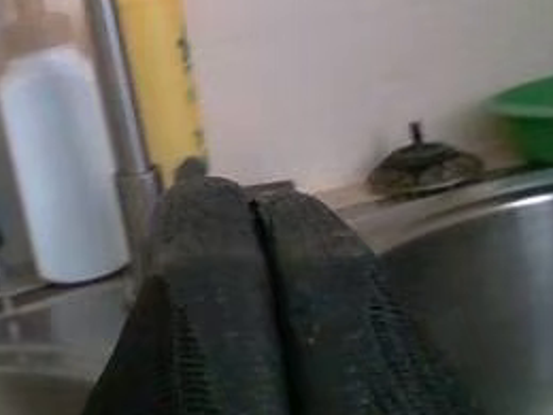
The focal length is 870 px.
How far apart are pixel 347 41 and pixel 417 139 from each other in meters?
0.081

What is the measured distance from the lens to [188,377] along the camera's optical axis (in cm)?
6.3

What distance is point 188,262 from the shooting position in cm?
7.4

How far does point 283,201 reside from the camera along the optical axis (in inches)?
3.52

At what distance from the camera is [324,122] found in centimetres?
58.7

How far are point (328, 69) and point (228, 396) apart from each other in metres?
0.532

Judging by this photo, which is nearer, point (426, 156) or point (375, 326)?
point (375, 326)

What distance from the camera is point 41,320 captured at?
17.74 inches

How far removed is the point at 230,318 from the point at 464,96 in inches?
22.92

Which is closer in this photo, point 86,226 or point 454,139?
point 86,226

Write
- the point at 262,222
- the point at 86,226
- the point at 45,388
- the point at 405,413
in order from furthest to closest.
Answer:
the point at 86,226
the point at 45,388
the point at 262,222
the point at 405,413

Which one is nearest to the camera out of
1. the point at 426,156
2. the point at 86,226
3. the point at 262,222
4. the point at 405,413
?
the point at 405,413

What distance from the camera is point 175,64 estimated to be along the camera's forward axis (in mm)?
492

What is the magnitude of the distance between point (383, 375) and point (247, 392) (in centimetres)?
1.0

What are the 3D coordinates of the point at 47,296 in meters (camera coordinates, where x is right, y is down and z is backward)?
(-0.127, 0.049, -0.472)

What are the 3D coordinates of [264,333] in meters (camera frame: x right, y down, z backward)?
(-0.001, 0.010, -0.068)

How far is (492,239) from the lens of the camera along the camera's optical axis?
0.525 m

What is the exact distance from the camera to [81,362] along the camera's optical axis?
0.406m

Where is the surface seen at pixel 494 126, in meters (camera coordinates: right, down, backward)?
(0.152, -0.058, -0.618)

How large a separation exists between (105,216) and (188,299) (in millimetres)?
415

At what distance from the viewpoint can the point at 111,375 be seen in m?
0.070

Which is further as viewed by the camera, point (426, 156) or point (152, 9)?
point (426, 156)
